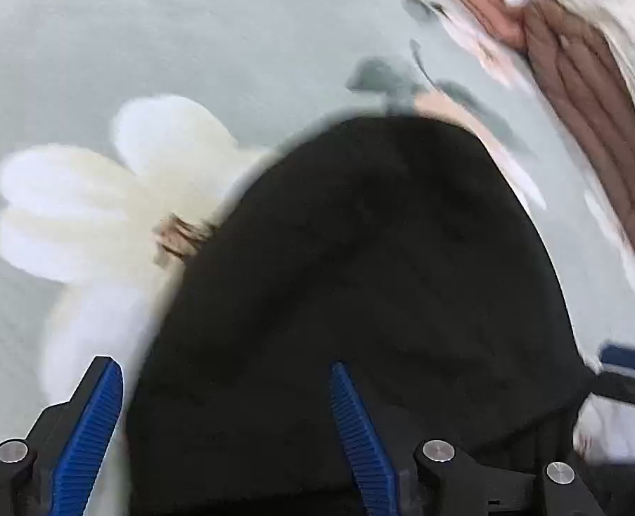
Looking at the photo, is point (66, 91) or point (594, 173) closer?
point (66, 91)

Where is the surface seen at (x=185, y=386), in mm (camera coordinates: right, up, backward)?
(-52, -53, -166)

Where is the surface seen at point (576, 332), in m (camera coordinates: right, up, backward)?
(0.260, -0.072, -0.373)

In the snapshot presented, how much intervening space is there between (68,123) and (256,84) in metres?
0.156

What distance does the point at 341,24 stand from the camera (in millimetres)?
462

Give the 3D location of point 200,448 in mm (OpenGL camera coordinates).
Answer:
(-43, -75, -154)

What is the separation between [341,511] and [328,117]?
29.2 centimetres

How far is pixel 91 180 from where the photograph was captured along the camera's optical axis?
0.224m

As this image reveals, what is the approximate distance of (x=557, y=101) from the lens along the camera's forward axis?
66.9 cm

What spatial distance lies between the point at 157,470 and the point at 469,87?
56.0 cm

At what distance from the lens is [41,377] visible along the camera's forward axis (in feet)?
0.537

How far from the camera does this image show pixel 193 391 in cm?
16.6

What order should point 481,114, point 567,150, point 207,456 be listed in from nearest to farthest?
point 207,456, point 481,114, point 567,150

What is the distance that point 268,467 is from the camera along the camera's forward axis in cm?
15.6

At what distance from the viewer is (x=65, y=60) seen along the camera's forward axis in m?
0.258

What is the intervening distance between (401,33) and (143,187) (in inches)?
17.48

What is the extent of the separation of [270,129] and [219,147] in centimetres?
5.0

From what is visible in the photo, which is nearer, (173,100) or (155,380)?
(155,380)

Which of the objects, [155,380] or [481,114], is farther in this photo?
[481,114]

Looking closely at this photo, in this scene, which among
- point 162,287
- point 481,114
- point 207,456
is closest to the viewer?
point 207,456

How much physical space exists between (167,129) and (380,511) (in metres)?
0.262

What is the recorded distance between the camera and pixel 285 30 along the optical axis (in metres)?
0.400

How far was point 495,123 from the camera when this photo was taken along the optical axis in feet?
1.672
